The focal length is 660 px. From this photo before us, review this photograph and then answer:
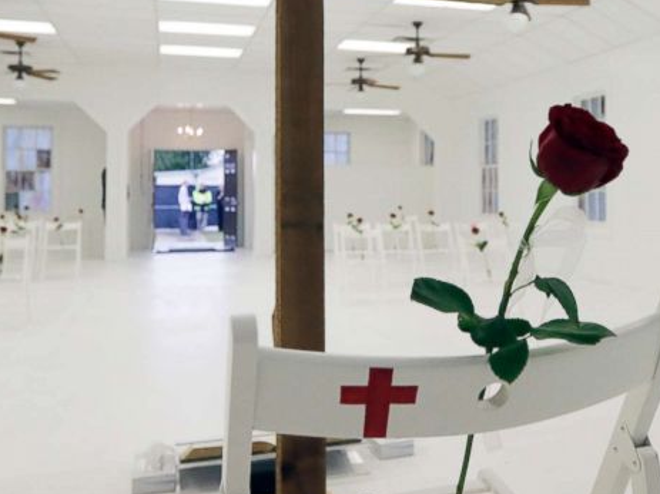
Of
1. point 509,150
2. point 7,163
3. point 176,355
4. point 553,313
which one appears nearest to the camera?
point 176,355

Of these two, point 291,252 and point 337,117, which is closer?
point 291,252

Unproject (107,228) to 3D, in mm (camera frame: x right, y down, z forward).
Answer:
(-3390, -309, 10339)

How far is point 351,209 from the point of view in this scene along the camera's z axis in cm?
1314

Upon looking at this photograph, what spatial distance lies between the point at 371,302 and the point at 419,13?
3243 millimetres

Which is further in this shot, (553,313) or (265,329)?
(553,313)

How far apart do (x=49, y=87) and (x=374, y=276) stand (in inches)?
227

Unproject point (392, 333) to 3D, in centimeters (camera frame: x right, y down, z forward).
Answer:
(47, 63, 490)

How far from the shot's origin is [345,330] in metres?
5.05

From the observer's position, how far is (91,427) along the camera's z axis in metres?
2.94

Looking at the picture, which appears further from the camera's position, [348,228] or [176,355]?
[348,228]

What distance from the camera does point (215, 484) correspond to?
7.52 ft

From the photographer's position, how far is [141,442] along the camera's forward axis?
276cm

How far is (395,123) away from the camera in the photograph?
1366cm

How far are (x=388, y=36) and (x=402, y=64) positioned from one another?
1791mm

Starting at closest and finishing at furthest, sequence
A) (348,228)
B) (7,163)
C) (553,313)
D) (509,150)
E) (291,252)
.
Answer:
1. (291,252)
2. (553,313)
3. (348,228)
4. (509,150)
5. (7,163)

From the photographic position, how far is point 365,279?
26.3 ft

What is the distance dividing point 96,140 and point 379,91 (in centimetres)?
529

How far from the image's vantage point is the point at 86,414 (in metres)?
3.12

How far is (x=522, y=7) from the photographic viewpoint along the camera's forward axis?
5451 mm

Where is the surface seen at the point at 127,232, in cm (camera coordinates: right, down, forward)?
(-325, -26, 1088)

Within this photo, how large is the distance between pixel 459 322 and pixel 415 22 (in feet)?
23.5

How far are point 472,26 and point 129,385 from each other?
585cm
